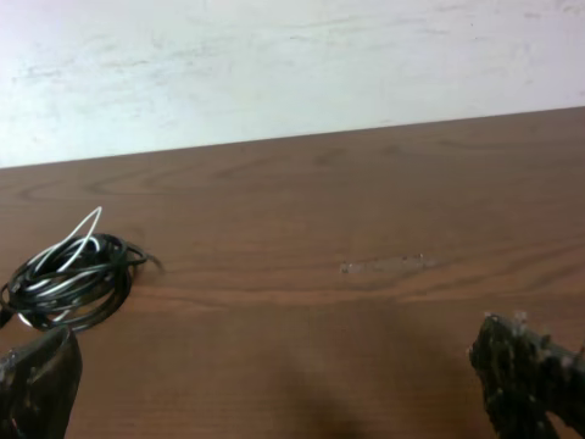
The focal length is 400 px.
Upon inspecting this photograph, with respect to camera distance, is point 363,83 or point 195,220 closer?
point 195,220

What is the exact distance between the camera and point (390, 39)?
21.25 inches

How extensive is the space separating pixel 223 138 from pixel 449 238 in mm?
383

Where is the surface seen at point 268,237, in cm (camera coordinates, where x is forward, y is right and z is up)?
(41.3, -2.5, -1.8)

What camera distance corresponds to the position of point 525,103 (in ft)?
1.919

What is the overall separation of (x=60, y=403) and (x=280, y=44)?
21.33 inches

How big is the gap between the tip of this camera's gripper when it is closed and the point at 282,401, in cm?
18.9

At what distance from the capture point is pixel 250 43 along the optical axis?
54.4 cm

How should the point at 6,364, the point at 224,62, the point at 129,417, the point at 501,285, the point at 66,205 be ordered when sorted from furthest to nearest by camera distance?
the point at 224,62 → the point at 66,205 → the point at 501,285 → the point at 129,417 → the point at 6,364

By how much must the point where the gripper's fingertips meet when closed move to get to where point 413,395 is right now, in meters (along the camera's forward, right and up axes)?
(0.163, 0.084, -0.078)

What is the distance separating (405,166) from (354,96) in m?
0.148

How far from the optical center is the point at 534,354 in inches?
3.07

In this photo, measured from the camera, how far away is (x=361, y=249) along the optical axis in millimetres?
381

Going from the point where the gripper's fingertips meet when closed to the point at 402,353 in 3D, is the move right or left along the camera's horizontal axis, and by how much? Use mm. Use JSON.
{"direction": "right", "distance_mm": 84}

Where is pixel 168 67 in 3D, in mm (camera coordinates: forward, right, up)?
(563, -181, 221)

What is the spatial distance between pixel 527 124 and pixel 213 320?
498mm

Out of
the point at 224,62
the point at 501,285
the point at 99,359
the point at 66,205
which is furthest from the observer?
the point at 224,62

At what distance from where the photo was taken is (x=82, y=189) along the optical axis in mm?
550

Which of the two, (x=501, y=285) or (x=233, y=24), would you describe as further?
(x=233, y=24)

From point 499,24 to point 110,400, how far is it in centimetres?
60.9

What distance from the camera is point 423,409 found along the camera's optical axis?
0.250 m

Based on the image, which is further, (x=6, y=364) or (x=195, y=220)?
(x=195, y=220)

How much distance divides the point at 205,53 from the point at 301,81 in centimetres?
14.3

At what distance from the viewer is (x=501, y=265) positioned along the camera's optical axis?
0.345 m

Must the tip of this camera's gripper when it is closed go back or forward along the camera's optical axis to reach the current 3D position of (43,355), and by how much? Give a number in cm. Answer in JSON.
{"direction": "back", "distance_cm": 1.7}

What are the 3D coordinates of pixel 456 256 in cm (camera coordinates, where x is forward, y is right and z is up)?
(35.9, 14.4, -3.3)

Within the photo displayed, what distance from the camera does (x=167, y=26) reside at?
0.532m
